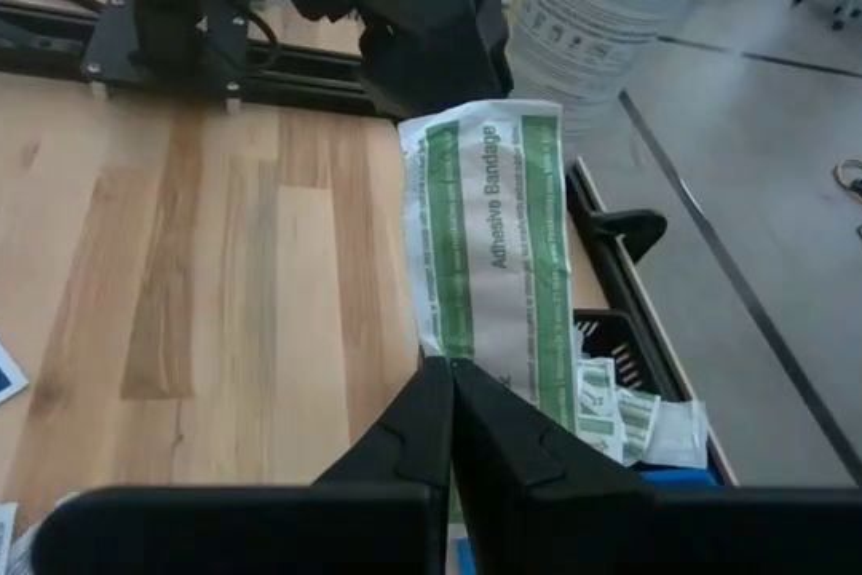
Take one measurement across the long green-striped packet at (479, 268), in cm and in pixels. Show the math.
Physical size: about 3.6 cm
Edge pixels: (408, 273), (569, 263)
Size in the image = sqrt((569 - 408)^2 + (273 - 263)^2) = 161 px
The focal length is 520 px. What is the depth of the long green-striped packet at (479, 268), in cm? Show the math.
Depth = focal length * physical size / size in the image = 520 * 3.6 / 161 = 11.6 cm
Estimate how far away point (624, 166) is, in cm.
217.1
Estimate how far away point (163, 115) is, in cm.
43.7
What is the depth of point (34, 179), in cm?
36.6
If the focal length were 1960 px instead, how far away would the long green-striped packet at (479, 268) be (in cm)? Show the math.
Depth = focal length * physical size / size in the image = 1960 * 3.6 / 161 = 43.8 cm
